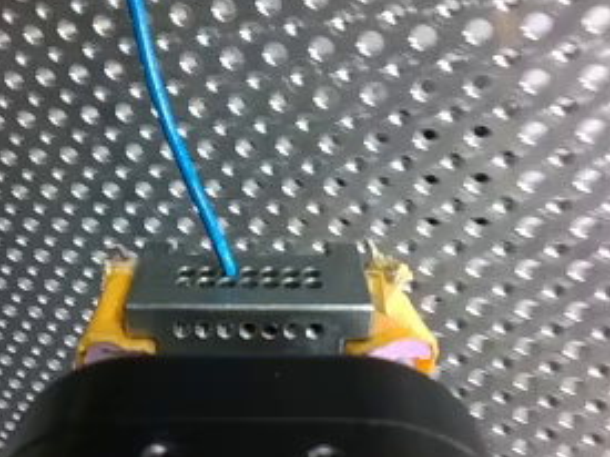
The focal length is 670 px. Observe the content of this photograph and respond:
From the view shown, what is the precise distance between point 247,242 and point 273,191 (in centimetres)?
3.3

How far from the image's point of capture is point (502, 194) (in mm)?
281

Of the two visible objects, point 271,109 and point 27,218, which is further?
point 27,218

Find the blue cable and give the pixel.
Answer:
(169, 118)

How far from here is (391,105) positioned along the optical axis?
0.278 metres

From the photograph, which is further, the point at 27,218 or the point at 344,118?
the point at 27,218

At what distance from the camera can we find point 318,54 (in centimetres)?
27.9

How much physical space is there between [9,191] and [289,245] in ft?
0.533

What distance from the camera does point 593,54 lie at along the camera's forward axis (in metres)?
0.249

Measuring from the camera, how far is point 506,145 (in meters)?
0.272

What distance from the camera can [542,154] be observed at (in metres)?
0.270

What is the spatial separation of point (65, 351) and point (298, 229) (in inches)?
7.40

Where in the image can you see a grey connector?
(245, 296)

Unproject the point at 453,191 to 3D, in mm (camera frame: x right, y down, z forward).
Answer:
(62, -15, 287)

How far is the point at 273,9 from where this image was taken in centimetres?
27.5

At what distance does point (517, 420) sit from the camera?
32.8 centimetres

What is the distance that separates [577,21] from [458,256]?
103mm

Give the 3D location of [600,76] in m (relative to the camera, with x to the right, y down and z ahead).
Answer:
(0.105, -0.054, 0.253)
